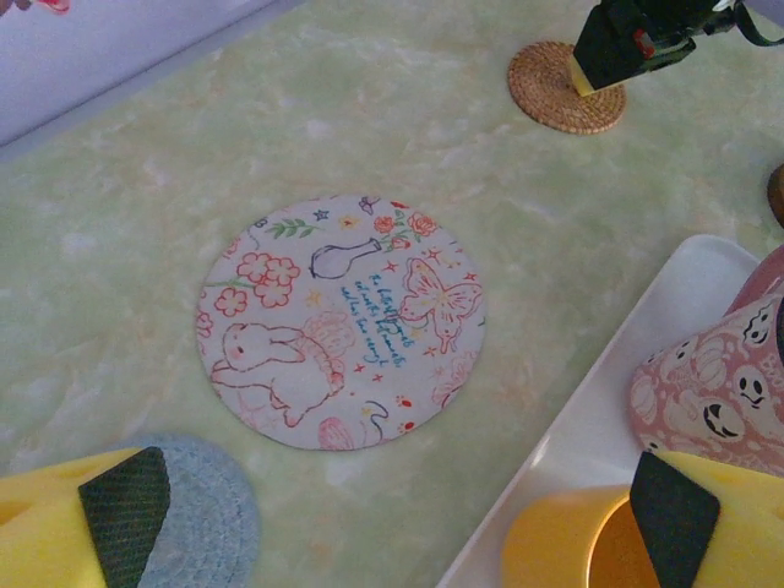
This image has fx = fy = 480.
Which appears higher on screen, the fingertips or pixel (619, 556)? the fingertips
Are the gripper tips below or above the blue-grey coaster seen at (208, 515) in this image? above
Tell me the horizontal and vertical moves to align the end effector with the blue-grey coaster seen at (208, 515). left: 98 millimeters; down: 149 millimeters
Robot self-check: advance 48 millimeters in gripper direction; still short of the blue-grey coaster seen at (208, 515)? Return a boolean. true
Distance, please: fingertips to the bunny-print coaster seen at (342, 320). 212 millimeters
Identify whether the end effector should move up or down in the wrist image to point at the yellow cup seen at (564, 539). down
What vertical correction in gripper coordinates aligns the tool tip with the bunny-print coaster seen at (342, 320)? down: 91 millimeters
